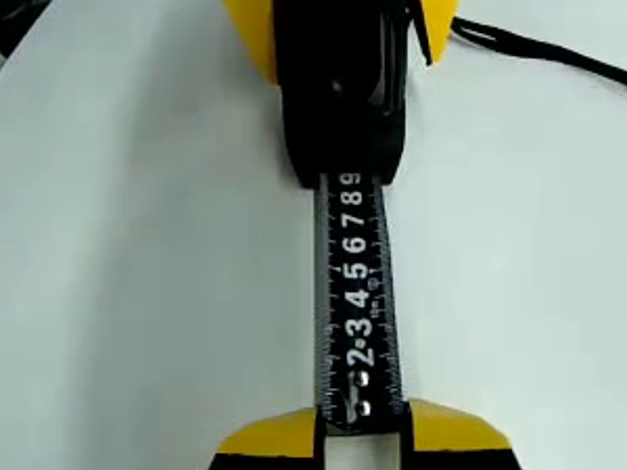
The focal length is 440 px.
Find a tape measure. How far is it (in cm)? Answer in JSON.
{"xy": [358, 383], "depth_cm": 12.0}
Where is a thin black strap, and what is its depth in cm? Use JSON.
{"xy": [502, 40], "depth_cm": 22.4}
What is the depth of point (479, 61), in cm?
22.0
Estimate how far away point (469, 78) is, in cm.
21.2
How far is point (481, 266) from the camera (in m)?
0.154
